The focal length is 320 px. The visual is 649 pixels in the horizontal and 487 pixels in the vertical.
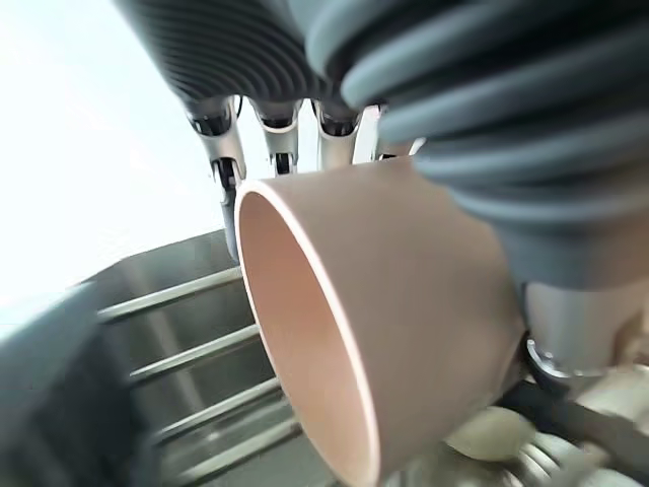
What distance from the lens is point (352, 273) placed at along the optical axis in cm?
7.3

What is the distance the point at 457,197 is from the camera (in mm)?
68

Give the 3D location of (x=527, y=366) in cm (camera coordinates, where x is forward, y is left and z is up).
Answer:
(8.9, -5.6, -2.9)

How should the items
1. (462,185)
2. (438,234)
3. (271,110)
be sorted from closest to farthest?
(462,185), (438,234), (271,110)

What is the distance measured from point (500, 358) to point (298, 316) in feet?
0.330

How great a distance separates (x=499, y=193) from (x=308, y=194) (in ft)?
0.150

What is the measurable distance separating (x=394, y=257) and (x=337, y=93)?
0.058 meters

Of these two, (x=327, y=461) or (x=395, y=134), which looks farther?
(x=327, y=461)

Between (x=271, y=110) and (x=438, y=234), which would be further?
(x=271, y=110)

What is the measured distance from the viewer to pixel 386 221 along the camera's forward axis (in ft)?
0.274

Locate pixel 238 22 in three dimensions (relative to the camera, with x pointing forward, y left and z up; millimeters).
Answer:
(63, 18, 47)

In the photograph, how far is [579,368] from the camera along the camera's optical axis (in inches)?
2.96

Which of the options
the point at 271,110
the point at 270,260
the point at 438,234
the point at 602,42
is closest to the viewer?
the point at 602,42

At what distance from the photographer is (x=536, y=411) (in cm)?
15.6

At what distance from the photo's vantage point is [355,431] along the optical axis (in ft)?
0.415

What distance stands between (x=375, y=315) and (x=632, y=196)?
4.8cm

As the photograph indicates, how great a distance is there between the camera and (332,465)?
0.119 metres

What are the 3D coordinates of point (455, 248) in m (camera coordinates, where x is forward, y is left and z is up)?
(0.084, -0.034, 0.004)

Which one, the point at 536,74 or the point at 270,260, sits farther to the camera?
the point at 270,260

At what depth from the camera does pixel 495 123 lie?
0.164 ft

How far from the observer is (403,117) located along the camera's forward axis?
6.0 centimetres

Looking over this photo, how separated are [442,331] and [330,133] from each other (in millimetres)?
98

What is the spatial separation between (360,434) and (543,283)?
0.298 ft
